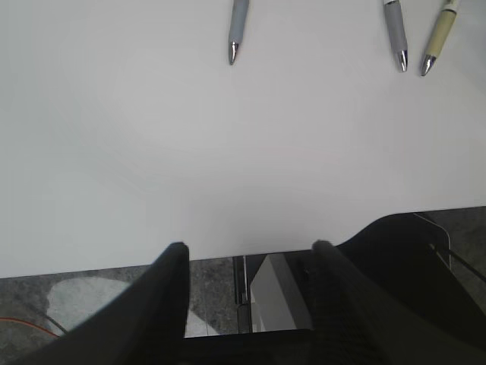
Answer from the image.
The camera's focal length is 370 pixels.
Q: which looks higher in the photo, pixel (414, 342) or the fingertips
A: The fingertips
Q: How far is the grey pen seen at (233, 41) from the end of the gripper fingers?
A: 8.7 inches
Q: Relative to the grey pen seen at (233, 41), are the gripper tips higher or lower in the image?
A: Lower
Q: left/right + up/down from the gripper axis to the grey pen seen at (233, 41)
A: Left 0.5 inches, up 2.4 inches
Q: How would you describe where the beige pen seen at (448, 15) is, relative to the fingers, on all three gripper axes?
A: Right 6.4 inches, up 3.2 inches, forward 9.0 inches
